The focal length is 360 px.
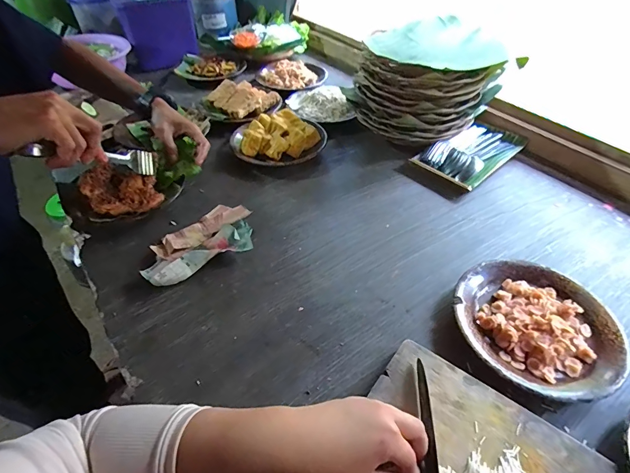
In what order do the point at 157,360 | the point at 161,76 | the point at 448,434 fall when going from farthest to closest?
the point at 161,76, the point at 157,360, the point at 448,434

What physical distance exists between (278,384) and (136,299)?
222mm

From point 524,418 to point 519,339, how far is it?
88mm

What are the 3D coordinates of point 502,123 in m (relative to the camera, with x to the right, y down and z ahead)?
(0.391, -0.235, 0.749)

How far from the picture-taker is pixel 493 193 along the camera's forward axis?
0.637m

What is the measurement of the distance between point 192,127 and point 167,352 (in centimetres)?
38.1

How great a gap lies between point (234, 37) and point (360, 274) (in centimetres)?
87.7

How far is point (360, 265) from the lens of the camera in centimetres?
52.2

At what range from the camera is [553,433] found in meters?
0.351

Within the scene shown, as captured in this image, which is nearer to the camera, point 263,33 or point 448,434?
point 448,434

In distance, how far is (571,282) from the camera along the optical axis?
0.470m

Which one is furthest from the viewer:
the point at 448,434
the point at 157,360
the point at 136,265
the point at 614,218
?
the point at 614,218

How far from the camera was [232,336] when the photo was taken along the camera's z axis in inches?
17.29

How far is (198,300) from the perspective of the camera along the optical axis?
47.5 cm

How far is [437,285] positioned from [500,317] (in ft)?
0.293

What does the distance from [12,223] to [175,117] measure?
13.95 inches

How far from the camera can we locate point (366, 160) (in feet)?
2.287

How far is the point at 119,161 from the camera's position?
522 mm

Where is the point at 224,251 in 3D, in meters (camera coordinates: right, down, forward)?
(-0.131, 0.021, 0.520)

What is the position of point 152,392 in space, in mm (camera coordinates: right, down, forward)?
(-175, 167, 386)

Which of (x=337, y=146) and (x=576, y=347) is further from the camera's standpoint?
(x=337, y=146)

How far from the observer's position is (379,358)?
42.1 centimetres

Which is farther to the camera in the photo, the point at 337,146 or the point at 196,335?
the point at 337,146
